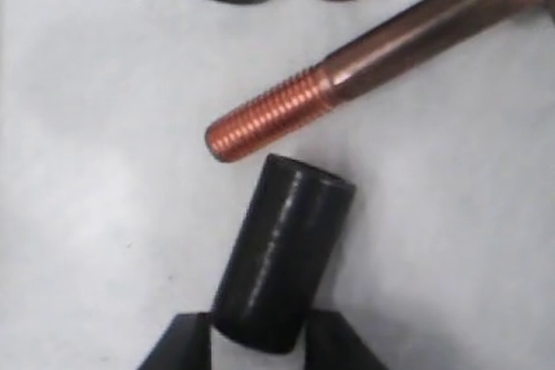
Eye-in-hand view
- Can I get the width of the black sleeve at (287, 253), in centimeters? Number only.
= 1.8
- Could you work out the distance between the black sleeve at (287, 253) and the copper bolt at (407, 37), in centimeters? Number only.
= 4.6
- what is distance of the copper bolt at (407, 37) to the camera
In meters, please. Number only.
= 0.120
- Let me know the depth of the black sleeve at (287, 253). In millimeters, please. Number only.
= 119
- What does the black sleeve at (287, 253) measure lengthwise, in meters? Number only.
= 0.036
